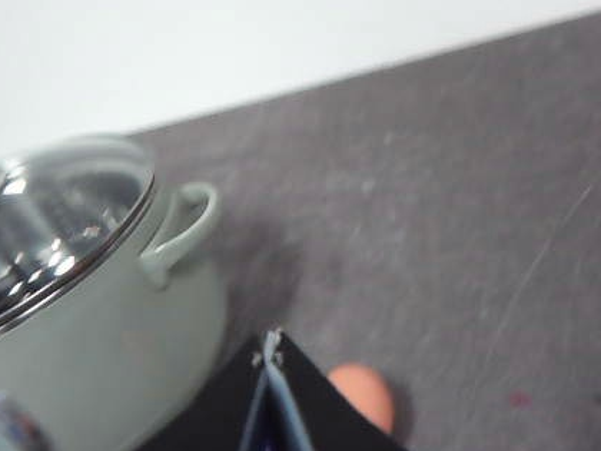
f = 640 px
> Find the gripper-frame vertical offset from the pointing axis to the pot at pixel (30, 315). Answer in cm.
Down 8.0 cm.
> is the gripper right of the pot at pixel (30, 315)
Yes.
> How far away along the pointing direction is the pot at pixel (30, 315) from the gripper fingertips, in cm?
15.8 cm.
